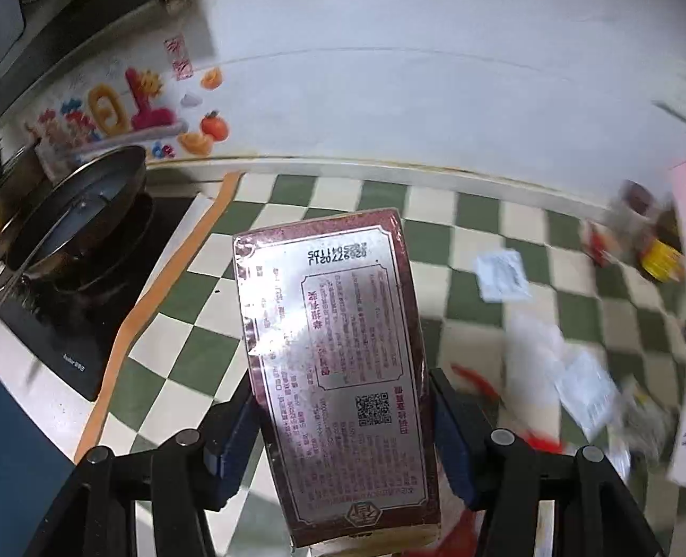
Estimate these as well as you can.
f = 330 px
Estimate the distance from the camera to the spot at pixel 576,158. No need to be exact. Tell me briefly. Roughly 38 cm from the viewpoint.
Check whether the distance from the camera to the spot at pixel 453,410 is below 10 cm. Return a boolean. true
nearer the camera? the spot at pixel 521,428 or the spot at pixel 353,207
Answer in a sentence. The nearer one is the spot at pixel 521,428.
